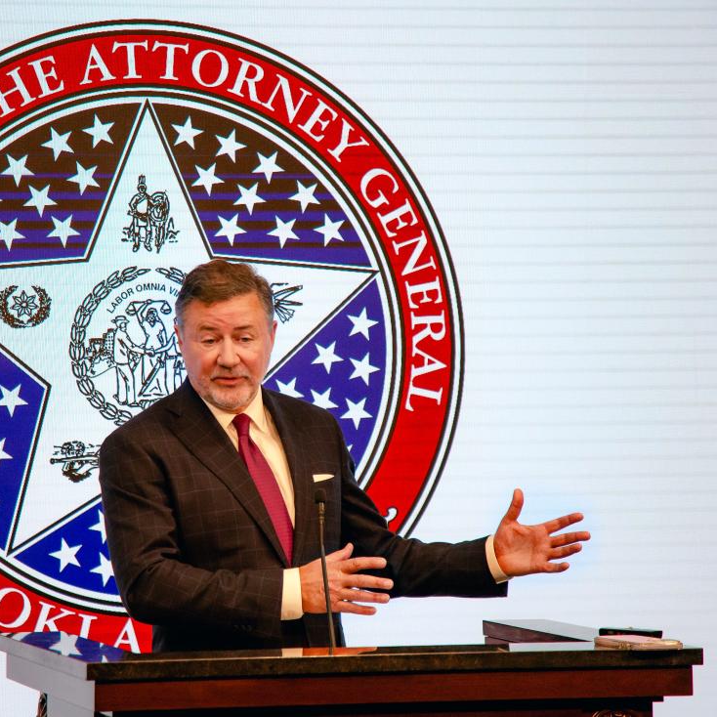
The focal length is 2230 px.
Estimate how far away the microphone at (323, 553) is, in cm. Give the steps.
Edges: (319, 488), (332, 654)
Real size parallel to the image plane ≈ 31.1 cm
Size in the image = sqrt((332 - 319)^2 + (654 - 488)^2) = 167 px
Depth = focal length * real size / size in the image = 2230 * 31.1 / 167 = 415.3 cm
